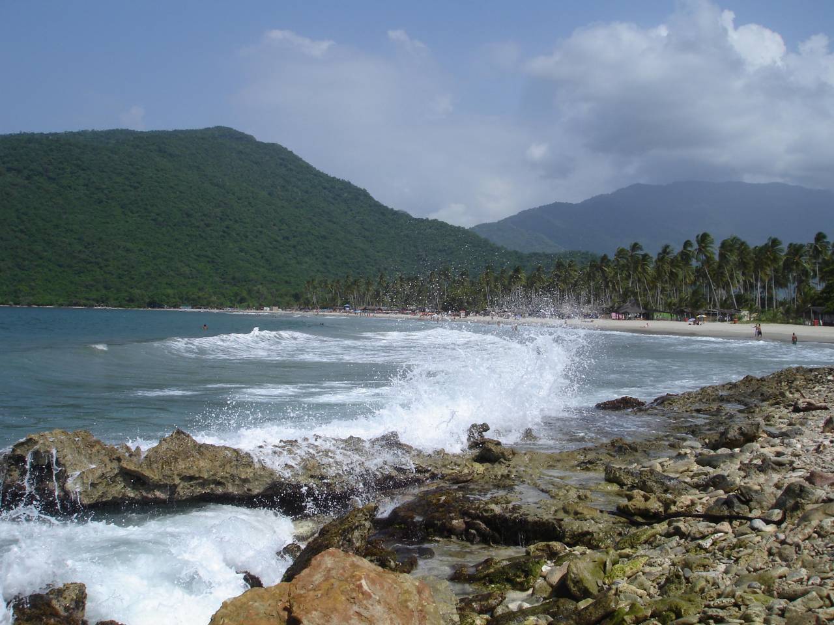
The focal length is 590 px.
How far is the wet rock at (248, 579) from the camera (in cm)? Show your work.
Edges: (237, 572), (263, 586)
Actual size ≈ 29.6 cm
Apparent size = √((263 − 237)² + (586 − 572)²) = 30 px
Distance = focal length × actual size ÷ apparent size = 590 × 29.6 ÷ 30 = 582.1 cm
